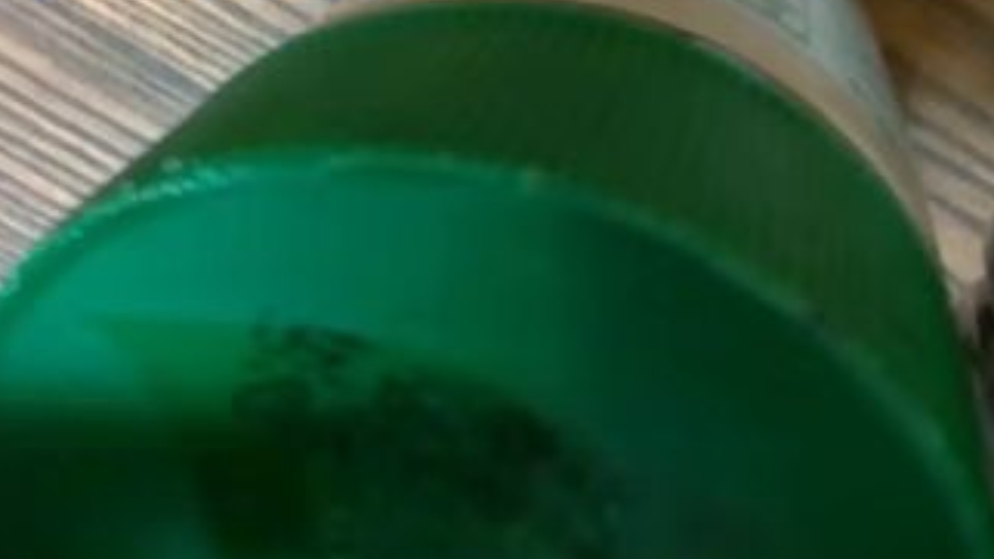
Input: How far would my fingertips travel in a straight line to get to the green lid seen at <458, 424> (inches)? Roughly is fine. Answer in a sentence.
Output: The gap is 2 inches.
